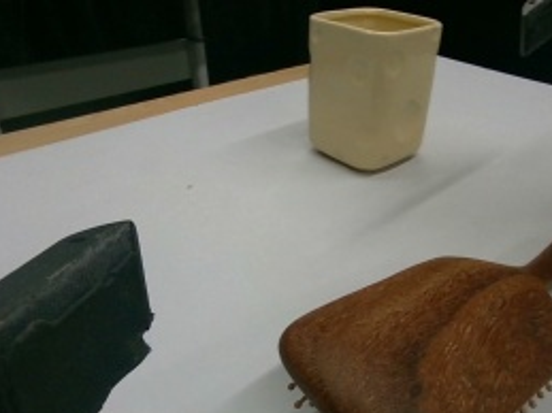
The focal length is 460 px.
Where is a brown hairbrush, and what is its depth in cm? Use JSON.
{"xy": [427, 356], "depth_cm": 16.6}
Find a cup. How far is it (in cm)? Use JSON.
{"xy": [371, 45], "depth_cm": 31.9}
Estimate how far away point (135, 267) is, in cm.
8.3
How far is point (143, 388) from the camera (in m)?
0.206
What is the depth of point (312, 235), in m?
0.310
